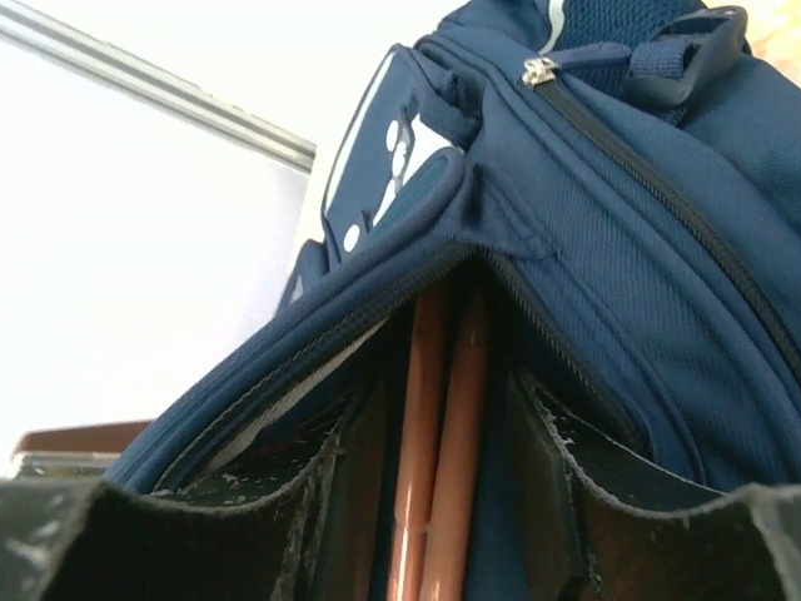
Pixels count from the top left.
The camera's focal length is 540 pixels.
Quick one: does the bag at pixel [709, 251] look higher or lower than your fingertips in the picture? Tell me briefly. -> In the picture, the bag at pixel [709, 251] appears higher than the fingertips.
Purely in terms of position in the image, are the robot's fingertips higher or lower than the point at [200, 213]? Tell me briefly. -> The robot's fingertips are lower in the image.
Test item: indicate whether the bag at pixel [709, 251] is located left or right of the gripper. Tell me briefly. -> Relative to the gripper, the bag at pixel [709, 251] is on the right.
